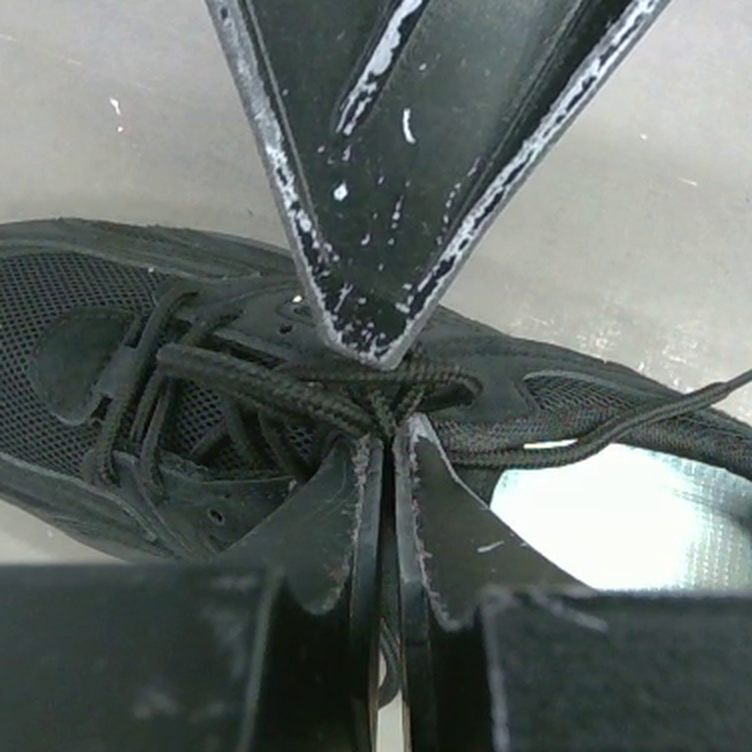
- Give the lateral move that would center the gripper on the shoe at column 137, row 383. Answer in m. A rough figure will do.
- 0.06 meters to the left
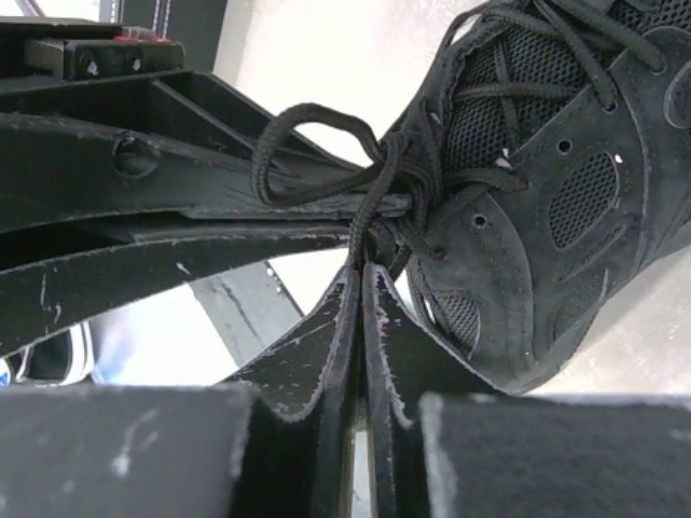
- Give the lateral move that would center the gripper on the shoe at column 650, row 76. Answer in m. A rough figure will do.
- 0.07 meters to the right
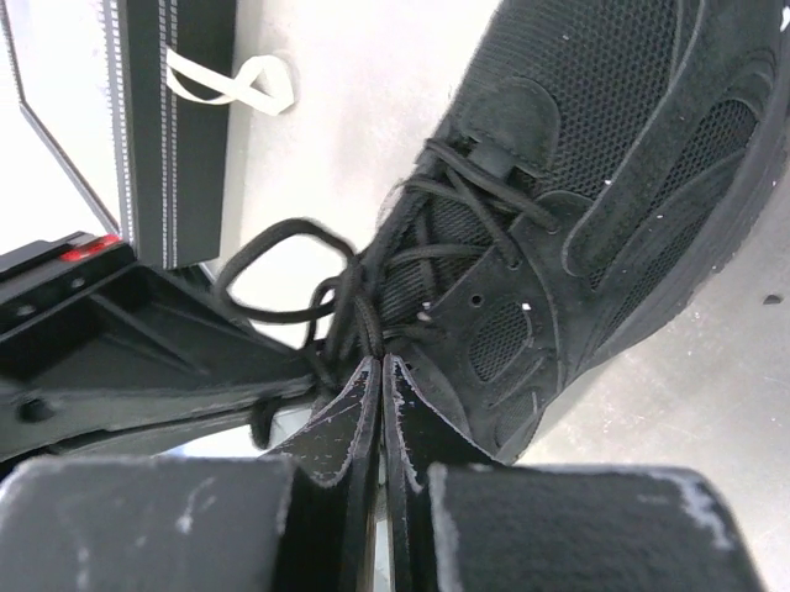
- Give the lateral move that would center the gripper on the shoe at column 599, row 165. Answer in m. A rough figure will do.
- 0.06 meters to the right
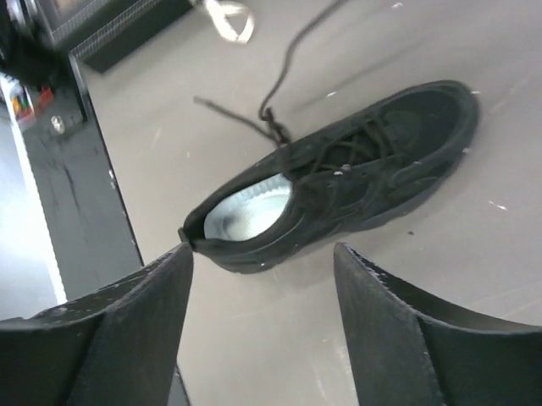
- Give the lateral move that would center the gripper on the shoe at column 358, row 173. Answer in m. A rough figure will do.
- 0.07 meters to the right
